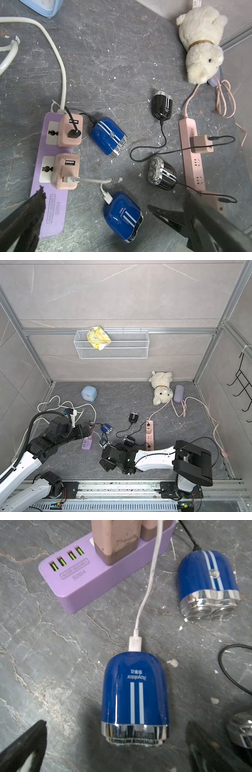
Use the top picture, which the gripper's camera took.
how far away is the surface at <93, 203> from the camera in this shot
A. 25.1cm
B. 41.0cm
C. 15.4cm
A.
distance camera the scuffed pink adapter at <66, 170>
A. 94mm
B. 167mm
B.
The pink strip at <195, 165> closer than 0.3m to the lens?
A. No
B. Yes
A.
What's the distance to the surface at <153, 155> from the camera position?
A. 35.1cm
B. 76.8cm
A.
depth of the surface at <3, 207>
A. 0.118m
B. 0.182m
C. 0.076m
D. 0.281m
B.
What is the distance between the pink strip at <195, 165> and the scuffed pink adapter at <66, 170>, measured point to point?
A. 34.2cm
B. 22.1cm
A.
